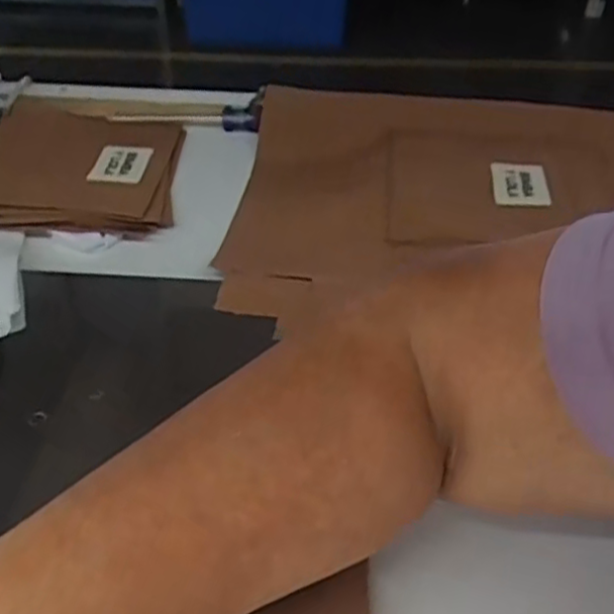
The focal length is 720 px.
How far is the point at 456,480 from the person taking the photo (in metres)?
0.287

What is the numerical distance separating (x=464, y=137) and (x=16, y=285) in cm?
39.7

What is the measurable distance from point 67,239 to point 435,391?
0.336 m

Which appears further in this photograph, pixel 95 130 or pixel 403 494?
pixel 95 130

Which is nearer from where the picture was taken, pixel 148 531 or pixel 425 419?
pixel 148 531

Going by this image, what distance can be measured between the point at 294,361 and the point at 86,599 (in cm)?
10.7

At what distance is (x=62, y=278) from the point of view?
1.530 ft

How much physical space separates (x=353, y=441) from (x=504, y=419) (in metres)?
0.053

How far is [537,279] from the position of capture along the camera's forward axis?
256 mm

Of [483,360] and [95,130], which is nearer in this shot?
[483,360]

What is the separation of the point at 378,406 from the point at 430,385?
0.074 feet

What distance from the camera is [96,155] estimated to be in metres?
0.586

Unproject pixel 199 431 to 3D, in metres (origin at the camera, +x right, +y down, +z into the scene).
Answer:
(-0.039, 0.046, 0.263)

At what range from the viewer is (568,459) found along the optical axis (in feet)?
0.821

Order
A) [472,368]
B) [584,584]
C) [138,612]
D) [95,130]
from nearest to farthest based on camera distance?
1. [138,612]
2. [472,368]
3. [584,584]
4. [95,130]

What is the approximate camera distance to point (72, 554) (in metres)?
0.237

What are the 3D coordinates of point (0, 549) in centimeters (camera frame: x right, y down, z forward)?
(-10.5, 8.3, 24.4)

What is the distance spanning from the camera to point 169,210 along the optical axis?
1.716ft

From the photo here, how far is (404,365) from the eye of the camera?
0.268m

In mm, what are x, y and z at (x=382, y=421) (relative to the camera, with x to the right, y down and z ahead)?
(27, 42, 263)

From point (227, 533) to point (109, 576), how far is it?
0.041 metres

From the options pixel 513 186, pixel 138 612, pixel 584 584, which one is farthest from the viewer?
pixel 513 186

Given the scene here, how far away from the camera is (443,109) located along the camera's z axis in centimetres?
63.6
